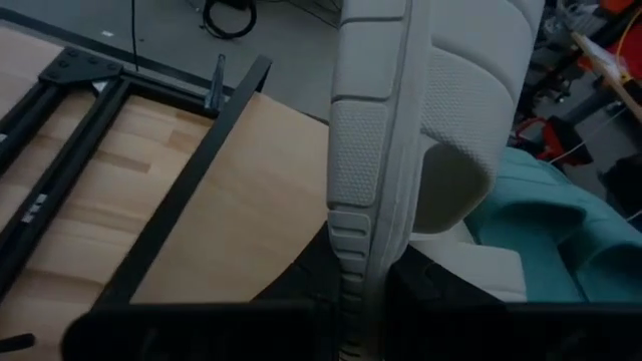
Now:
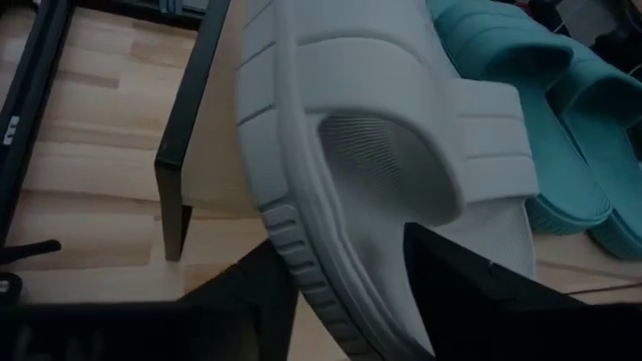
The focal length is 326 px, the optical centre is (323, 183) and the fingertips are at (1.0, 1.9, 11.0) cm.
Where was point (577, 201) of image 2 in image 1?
out of view
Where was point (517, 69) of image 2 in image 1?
[528, 217]
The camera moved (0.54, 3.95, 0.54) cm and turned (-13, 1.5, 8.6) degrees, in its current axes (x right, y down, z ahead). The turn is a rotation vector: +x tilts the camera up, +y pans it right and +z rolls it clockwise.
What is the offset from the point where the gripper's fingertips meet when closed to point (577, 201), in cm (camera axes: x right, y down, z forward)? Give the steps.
In image 1: out of view, so can't triangulate
Depth ≈ 22.6 cm
Right of the camera ≈ 17.9 cm
Down from the camera ≈ 1.2 cm
From the fingertips = (right, down, depth) - fingertips = (17.9, 1.2, 22.6) - (1.0, 1.9, 11.0) = (16.9, -0.7, 11.6) cm
Would the fingertips close on that exact spot? no
